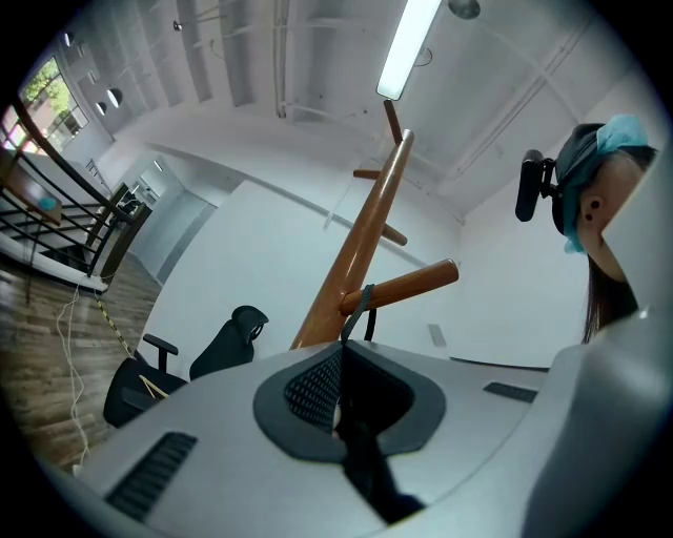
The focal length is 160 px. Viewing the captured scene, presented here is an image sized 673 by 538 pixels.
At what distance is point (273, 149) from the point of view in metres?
1.568

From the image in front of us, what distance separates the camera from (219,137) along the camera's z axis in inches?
59.49

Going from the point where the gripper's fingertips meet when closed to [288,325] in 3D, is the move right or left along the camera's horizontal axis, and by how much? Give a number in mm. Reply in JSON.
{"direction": "left", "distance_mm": 373}

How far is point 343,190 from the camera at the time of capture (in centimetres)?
153.3

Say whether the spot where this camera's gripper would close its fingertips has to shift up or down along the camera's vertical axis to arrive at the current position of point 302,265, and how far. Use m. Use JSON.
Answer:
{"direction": "up", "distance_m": 0.063}

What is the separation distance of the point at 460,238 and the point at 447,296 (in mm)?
807

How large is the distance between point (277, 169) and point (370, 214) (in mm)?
1772

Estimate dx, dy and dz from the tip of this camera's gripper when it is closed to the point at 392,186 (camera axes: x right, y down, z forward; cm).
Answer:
(6.7, -16.2, 8.6)

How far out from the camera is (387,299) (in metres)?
0.116

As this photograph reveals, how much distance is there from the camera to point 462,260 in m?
1.524

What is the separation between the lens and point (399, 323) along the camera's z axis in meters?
1.293

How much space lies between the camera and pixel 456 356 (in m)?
1.039

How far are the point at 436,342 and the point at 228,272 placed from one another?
1.904 m

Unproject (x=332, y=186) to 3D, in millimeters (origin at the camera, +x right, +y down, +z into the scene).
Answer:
(-52, -826, 1528)

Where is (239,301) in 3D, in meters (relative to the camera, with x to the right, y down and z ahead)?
(-0.745, 0.262, 1.072)

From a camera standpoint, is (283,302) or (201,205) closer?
(283,302)

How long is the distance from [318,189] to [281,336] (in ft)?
4.486

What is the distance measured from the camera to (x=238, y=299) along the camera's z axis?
1.074 metres

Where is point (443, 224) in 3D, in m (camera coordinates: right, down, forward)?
(1.271, -0.511, 1.677)

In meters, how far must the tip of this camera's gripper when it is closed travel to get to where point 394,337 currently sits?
1.356

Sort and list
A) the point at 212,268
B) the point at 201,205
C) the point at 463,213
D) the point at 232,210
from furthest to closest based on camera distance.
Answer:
the point at 201,205 > the point at 463,213 > the point at 232,210 > the point at 212,268

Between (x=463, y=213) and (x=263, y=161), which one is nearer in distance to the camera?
(x=263, y=161)

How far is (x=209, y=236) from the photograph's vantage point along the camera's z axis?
3.816 ft

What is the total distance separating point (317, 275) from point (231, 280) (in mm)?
682

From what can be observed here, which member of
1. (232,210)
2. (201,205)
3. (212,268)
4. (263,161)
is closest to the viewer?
(212,268)

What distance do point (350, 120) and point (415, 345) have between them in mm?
2668
